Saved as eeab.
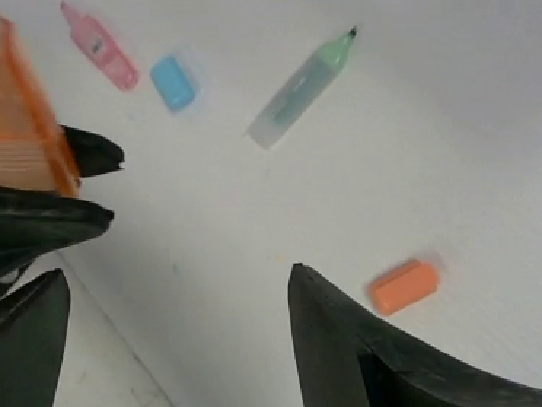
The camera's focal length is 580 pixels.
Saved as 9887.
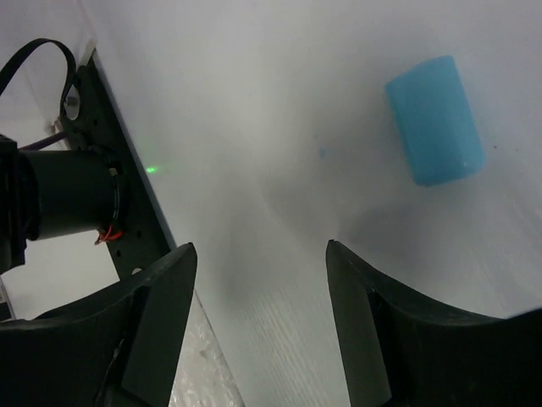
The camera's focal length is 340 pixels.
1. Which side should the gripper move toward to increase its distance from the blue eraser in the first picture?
right
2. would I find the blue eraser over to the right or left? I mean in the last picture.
right
